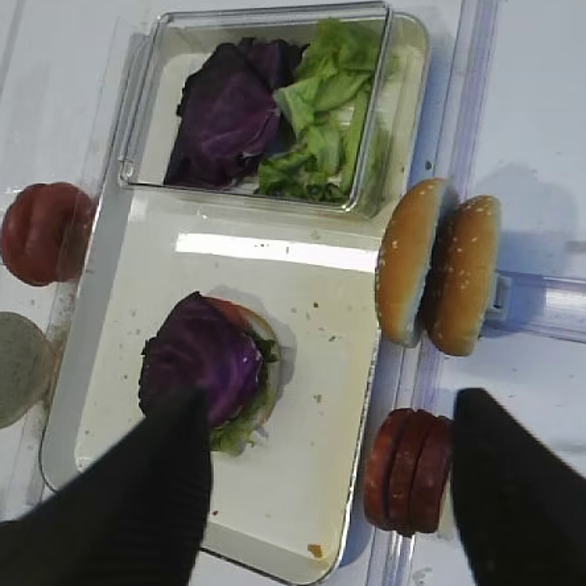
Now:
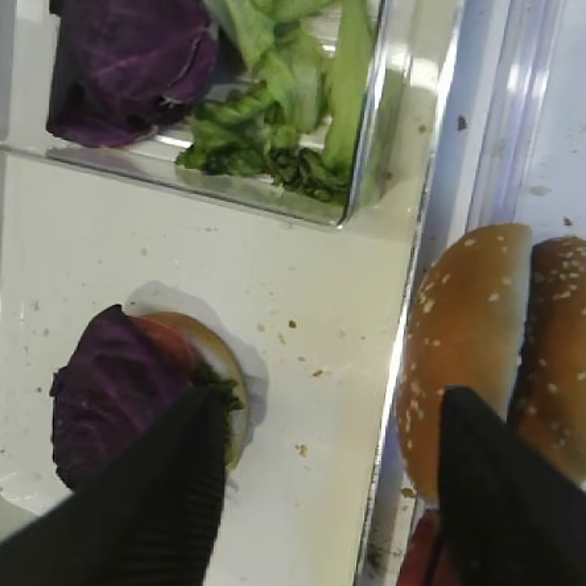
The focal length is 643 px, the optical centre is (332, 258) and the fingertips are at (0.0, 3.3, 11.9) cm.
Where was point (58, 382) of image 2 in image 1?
[149, 344]
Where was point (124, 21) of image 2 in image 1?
[223, 113]
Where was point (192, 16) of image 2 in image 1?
[264, 105]
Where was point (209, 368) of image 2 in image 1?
[256, 333]
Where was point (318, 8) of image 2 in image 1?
[340, 104]
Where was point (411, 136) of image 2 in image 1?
[396, 174]
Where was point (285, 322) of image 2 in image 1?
[311, 304]
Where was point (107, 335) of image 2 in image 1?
[189, 307]
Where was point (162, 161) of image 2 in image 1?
[237, 194]
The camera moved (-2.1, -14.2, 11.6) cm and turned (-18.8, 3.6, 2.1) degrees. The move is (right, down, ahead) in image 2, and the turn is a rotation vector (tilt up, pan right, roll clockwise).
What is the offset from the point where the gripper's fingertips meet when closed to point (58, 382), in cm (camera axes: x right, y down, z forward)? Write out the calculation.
Same point in image 1: (149, 344)
Lens distortion: small
Without the rotation = (149, 344) rotated by (18.8, -3.6, -2.1) degrees = (102, 138)
Disparity in y = 138 - 382 = -244 px
Pixels from centre = 138 - 258 = -120 px
Depth = (focal length × move down - pixels from centre × move ahead) / disparity = (643 × (-14.2) - (-120) × 11.6) / (-244) = (-9130.6 - (-1392)) / (-244) = -7738.6 / (-244) = 31.7 cm
Right of the camera ≈ -13.4 cm
Down from the camera ≈ 6.0 cm
From the fingertips = (right, down, depth) - fingertips = (-13.4, 6.0, 31.7) - (0.0, 3.3, 11.9) = (-13.4, 2.7, 19.8) cm
Between the fingers? no
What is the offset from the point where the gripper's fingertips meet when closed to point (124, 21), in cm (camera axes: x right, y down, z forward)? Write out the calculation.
Same point in image 1: (223, 113)
Lens distortion: small
Without the rotation = (223, 113) rotated by (18.8, -3.6, -2.1) degrees = (151, -134)
Disparity in y = -134 - 21 = -155 px
Pixels from centre = -134 - 258 = -392 px
Depth = (focal length × move down - pixels from centre × move ahead) / disparity = (643 × (-14.2) - (-392) × 11.6) / (-155) = (-9130.6 - (-4547.2)) / (-155) = -4583.4 / (-155) = 29.6 cm
Right of the camera ≈ -9.4 cm
Down from the camera ≈ -10.8 cm
From the fingertips = (right, down, depth) - fingertips = (-9.4, -10.8, 29.6) - (0.0, 3.3, 11.9) = (-9.4, -14.1, 17.7) cm
Between the fingers? no
